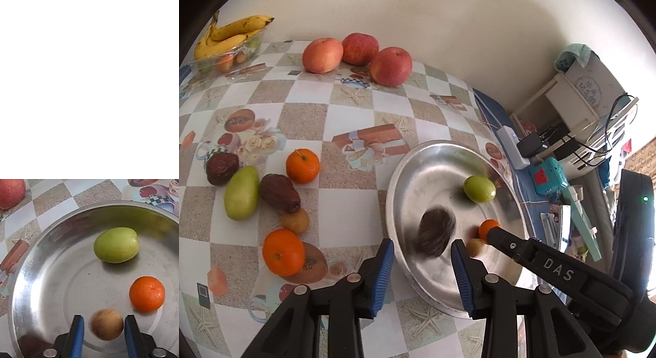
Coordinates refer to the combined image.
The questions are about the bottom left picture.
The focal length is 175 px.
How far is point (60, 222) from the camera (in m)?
0.21
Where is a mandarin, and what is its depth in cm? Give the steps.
Location: (147, 293)
Edge pixels: (147, 275), (147, 313)
Span in pixels = 313 - 275 = 38 px
True span ≈ 3.7 cm
Depth = focal length * true span / span in pixels = 175 * 3.7 / 38 = 17.0 cm
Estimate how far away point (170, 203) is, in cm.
21.7
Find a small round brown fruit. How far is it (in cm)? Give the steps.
Location: (107, 325)
Edge pixels: (106, 309), (106, 341)
Span in pixels = 341 - 309 = 32 px
True span ≈ 2.3 cm
Depth = focal length * true span / span in pixels = 175 * 2.3 / 32 = 12.6 cm
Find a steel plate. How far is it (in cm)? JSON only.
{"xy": [35, 262], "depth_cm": 20.7}
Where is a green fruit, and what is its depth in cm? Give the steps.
Location: (116, 245)
Edge pixels: (93, 249), (138, 241)
Span in pixels = sqrt((138 - 93)^2 + (249 - 241)^2) = 46 px
True span ≈ 5.0 cm
Depth = focal length * true span / span in pixels = 175 * 5.0 / 46 = 19.0 cm
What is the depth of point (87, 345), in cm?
18.0
